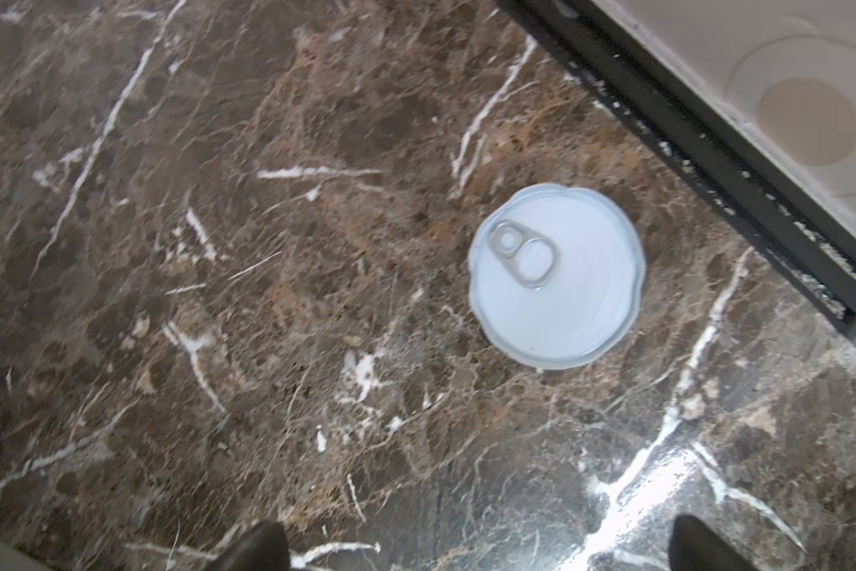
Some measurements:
Would the lone can make it through a 4 cm-wide passage? Write 1 for yes and 0 for no.
Answer:
0
Camera distance of the lone can? Give it in centimetres. Tell me briefly.
Answer:
17.0 cm or so.
Could you tell me how far apart the lone can at (555, 282) and the marble at (218, 270) really are? Give it in centimetres. Tell me briefly.
Answer:
Around 22.4 cm.
